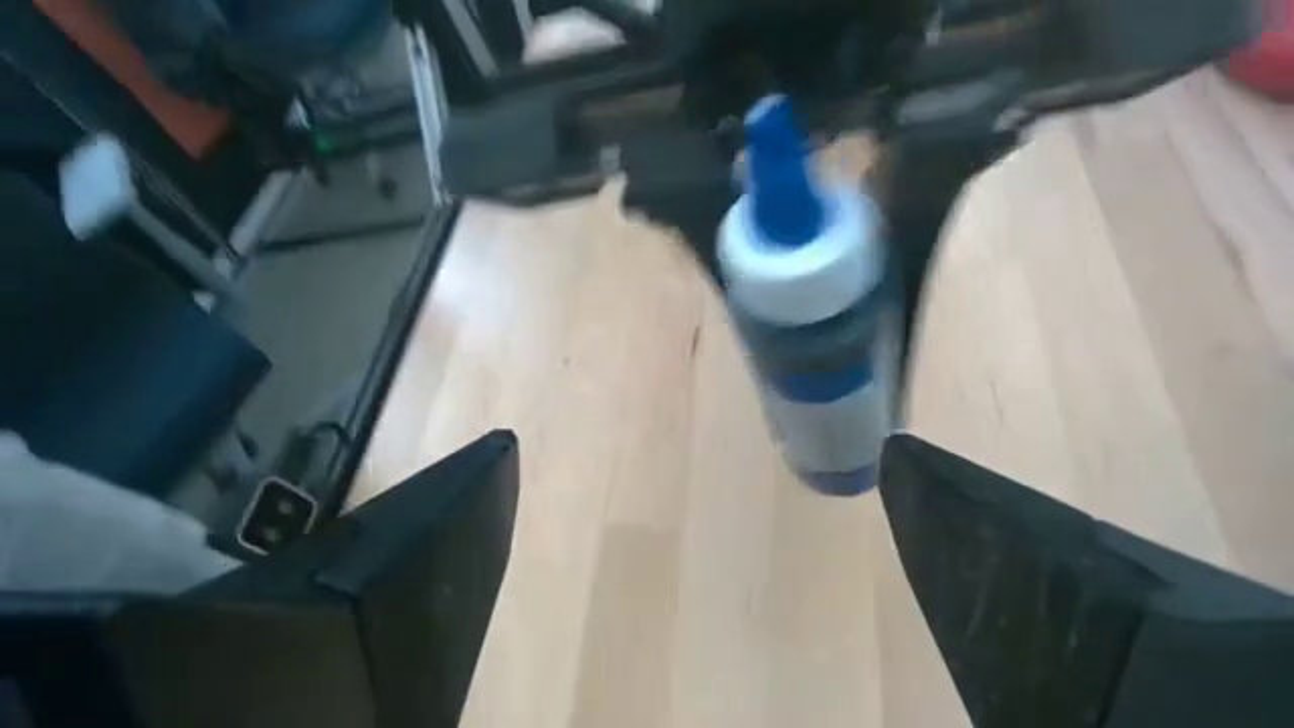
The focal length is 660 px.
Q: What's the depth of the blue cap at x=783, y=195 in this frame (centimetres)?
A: 12 cm.
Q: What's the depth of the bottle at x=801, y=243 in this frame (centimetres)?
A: 12 cm.
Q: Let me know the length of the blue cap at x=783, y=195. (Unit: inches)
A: 1 in.
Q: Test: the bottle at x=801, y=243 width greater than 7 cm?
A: No.
